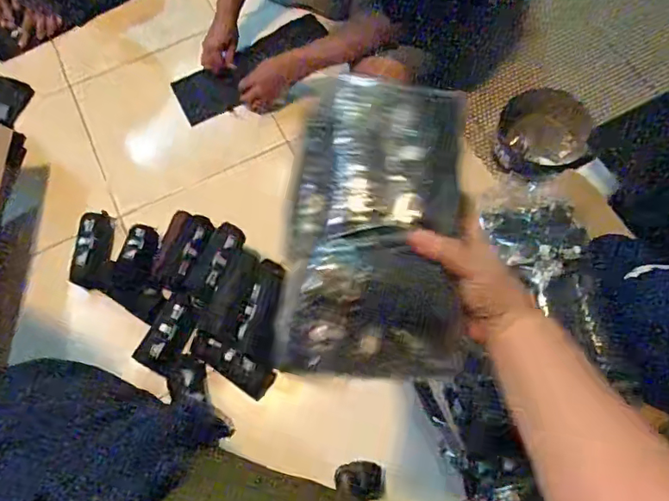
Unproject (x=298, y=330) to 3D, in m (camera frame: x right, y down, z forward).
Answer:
(-0.030, 0.067, 0.431)

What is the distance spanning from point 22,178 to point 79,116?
0.201m

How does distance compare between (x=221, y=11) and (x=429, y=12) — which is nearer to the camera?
(x=429, y=12)

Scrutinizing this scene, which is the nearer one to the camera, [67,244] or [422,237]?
[422,237]

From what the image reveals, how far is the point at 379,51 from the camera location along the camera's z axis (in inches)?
41.51

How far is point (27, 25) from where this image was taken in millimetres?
1237

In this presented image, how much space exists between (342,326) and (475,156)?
2.456 feet

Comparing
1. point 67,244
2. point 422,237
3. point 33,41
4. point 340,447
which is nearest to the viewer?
point 422,237

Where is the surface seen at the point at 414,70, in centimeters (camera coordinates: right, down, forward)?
(16.2, -36.7, 105.2)

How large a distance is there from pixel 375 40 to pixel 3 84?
2.950 ft

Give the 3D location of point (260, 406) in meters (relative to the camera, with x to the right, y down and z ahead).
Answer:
(-0.132, 0.280, 0.926)

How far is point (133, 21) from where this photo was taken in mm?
1310

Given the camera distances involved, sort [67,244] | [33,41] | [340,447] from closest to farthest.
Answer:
1. [340,447]
2. [67,244]
3. [33,41]

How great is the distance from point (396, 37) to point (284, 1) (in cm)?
36.8

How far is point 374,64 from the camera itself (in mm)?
1057

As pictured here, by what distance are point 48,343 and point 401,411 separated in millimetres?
746

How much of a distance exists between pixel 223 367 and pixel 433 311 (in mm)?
608

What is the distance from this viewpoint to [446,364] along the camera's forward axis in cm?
43.7

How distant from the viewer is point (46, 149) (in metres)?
1.139

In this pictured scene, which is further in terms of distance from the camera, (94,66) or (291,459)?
(94,66)

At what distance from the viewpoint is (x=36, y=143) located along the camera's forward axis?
1140 mm

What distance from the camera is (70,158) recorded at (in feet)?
3.826

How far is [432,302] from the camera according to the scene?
1.411ft
